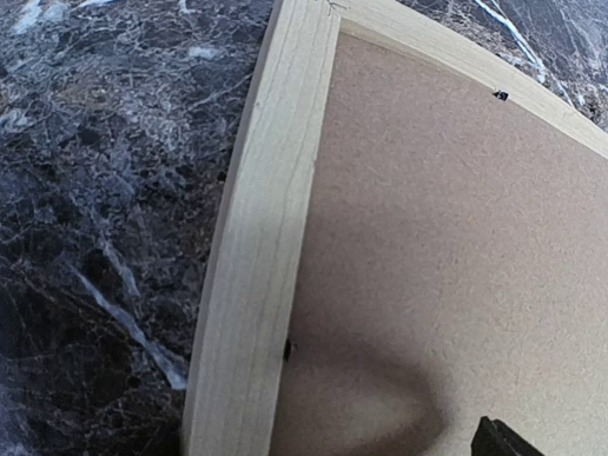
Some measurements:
Next: point (513, 180) or point (469, 365), which is closer to the camera?
=> point (469, 365)
How far away does point (456, 15) sit from the point where this was shot?
=> 16.7 cm
Give me the depth of point (125, 130).
=> 10.8 cm
Please determine how far apart point (81, 343) and point (513, 180) are.
=> 15.6 cm
What is the distance between the camera and point (228, 110)?
=> 12.0 cm
Estimate how far from the lens point (81, 343) is.
=> 9.4 cm
Measure point (125, 130) to point (469, 365), straight line.
=> 12.9 cm
